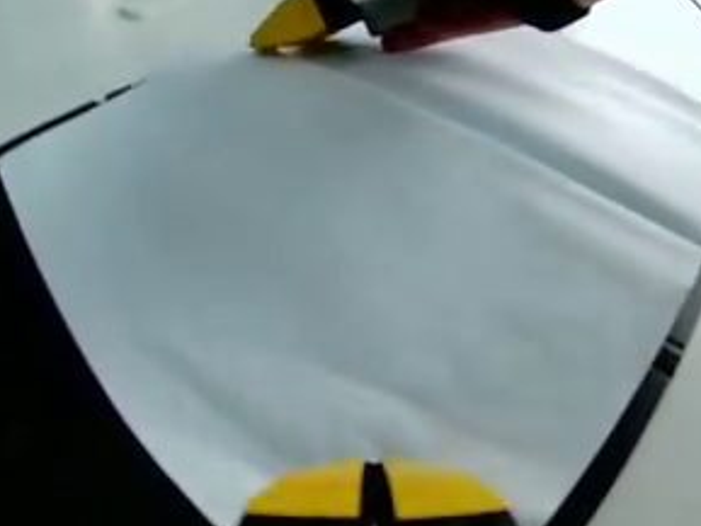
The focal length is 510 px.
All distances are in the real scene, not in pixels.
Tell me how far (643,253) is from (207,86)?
0.783 feet

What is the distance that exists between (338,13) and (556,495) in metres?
0.26

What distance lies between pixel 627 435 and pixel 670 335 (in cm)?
4.7

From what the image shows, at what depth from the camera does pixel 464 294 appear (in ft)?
0.54

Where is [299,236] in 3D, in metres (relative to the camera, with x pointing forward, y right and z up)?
(0.184, -0.018, 0.010)

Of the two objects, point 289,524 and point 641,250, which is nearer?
point 289,524

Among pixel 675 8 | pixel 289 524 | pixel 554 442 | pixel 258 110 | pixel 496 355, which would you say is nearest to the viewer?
pixel 289 524

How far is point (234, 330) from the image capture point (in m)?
0.15

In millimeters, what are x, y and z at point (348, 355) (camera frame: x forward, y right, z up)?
(149, -1, -27)

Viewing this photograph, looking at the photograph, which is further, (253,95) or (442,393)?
(253,95)

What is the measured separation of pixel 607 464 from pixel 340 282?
10.1 centimetres

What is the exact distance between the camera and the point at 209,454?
12.6 cm

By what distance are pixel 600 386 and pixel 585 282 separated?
0.04 metres

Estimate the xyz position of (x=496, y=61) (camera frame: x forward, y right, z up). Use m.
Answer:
(0.289, 0.090, 0.124)

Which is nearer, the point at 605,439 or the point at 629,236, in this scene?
the point at 605,439

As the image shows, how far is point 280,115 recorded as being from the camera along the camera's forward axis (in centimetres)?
24.3

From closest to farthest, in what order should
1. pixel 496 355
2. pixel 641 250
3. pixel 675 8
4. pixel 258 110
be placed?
pixel 496 355 < pixel 641 250 < pixel 258 110 < pixel 675 8

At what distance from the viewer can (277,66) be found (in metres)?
0.28

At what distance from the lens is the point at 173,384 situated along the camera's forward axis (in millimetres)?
141

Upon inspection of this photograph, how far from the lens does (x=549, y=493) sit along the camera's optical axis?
11.6 centimetres

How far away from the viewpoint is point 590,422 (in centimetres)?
13.0

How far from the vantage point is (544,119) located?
9.30 inches
